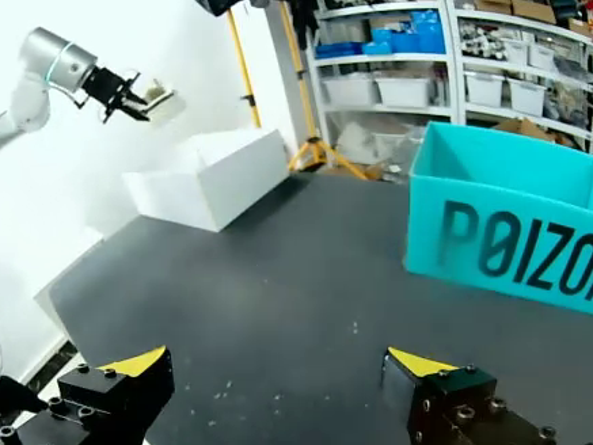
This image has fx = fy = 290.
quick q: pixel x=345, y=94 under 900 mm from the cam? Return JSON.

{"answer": false}

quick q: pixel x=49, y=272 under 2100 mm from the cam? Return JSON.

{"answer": true}

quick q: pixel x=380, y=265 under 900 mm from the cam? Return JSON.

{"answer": true}

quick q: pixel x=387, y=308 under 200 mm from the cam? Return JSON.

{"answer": false}

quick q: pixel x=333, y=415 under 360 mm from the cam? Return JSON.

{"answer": true}

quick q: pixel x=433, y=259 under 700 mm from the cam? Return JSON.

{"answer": true}

